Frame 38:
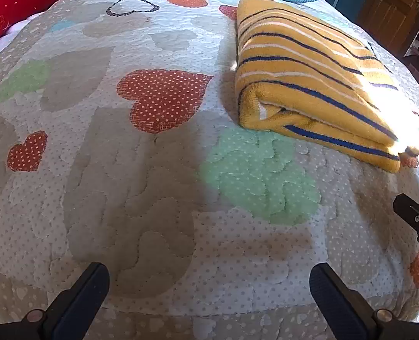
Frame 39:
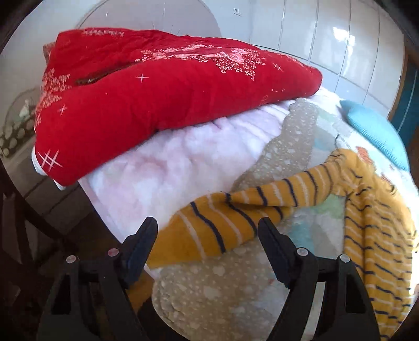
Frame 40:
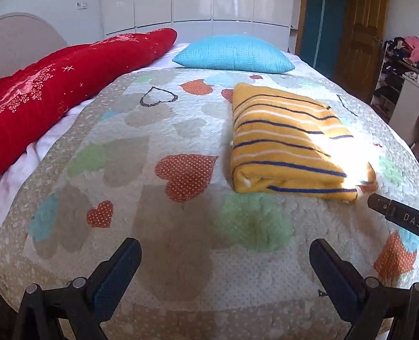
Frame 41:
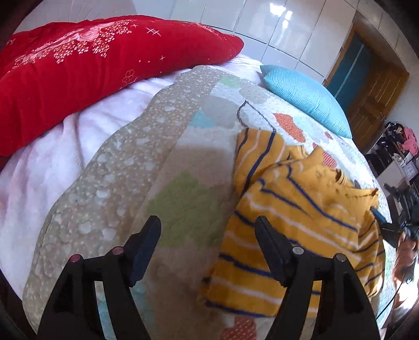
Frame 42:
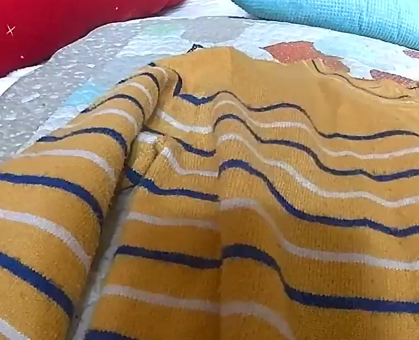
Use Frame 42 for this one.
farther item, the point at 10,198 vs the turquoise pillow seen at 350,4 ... turquoise pillow seen at 350,4
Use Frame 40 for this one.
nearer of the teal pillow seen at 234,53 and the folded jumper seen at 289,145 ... folded jumper
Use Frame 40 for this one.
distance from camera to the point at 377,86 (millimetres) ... 1572
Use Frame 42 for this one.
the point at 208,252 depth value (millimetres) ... 126
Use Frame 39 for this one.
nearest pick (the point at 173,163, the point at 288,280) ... point at 288,280
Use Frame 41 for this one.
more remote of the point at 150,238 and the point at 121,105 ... point at 121,105
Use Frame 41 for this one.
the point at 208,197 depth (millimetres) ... 182
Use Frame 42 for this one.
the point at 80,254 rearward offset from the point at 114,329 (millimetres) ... 20
